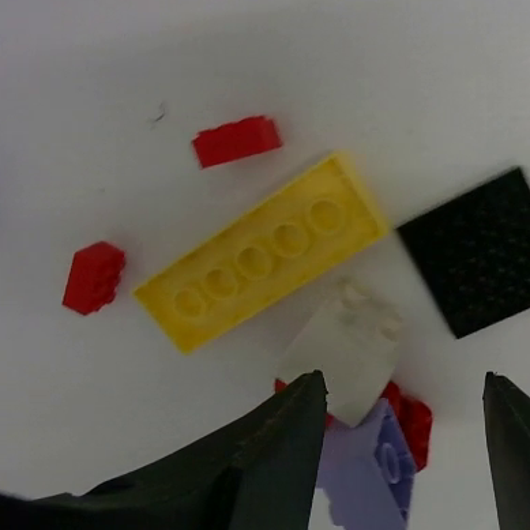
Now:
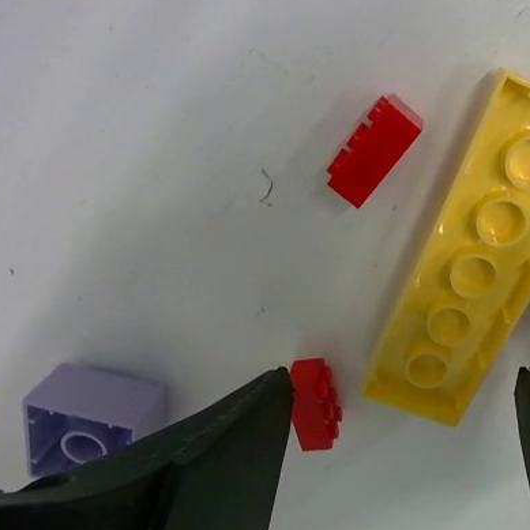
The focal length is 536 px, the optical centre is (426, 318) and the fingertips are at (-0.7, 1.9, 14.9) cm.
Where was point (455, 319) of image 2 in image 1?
[226, 281]
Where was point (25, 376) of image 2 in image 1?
out of view
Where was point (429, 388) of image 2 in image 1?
[182, 318]
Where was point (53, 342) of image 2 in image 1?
out of view
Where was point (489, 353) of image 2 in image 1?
[236, 318]
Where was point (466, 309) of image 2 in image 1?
[237, 280]
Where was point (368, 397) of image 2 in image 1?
[136, 297]
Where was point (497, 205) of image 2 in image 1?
[293, 227]
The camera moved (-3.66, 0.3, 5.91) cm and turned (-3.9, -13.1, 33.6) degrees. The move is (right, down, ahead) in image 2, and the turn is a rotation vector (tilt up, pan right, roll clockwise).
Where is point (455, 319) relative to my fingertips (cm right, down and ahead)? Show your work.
Same point in image 1: (226, 281)
Lens distortion: small
Corrected for the turn = (226, 281) rotated by (3.9, 13.1, -33.6) degrees = (352, 326)
Disparity in x = 352 - 455 = -103 px
Pixels from centre = 352 - 426 = -74 px
Depth = (focal length · move right - pixels from centre · move ahead) / disparity = (536 · (-3.66) - (-74) · 5.91) / (-103) = (-1961.76 - (-437.34)) / (-103) = -1524.42 / (-103) = 14.8 cm
Right of the camera = (x - centre x) · depth / focal length = (455 - 426) · 14.8 / 536 = 0.8 cm
Down from the camera = (y - centre y) · depth / focal length = (319 - 318) · 14.8 / 536 = 0.0 cm
Offset = (right, down, depth) - fingertips = (0.8, 0.0, 14.8) - (-0.7, 1.9, 14.9) = (1.5, -1.9, -0.1) cm
Between the fingers? maybe
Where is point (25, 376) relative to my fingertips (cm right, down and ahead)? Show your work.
Same point in image 1: out of view, so can't triangulate
Depth ≈ 16.9 cm
Right of the camera ≈ -12.8 cm
Down from the camera ≈ 1.9 cm
Offset = (right, down, depth) - fingertips = (-12.8, 1.9, 16.9) - (-0.7, 1.9, 14.9) = (-12.1, 0.0, 2.0) cm
Between the fingers? no
